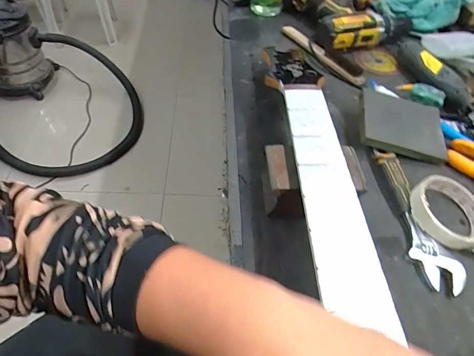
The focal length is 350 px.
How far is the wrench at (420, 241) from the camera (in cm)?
40.6
